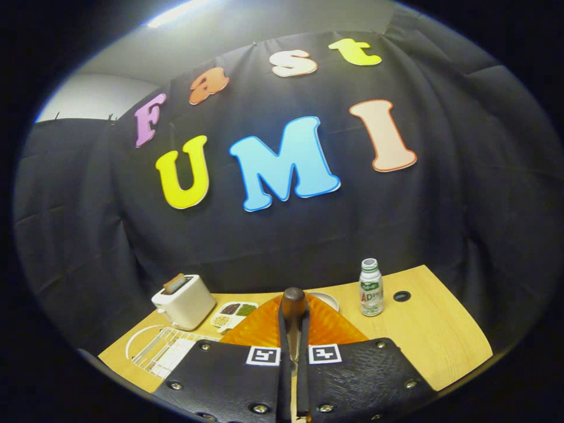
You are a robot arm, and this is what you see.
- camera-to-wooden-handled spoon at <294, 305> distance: 10.1cm
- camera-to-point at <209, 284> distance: 78.1cm
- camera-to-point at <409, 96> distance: 49.2cm
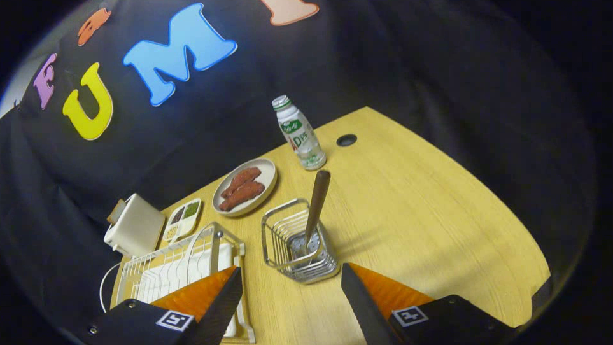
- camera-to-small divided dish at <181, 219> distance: 55.1cm
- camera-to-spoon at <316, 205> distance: 18.7cm
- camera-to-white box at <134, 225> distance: 45.9cm
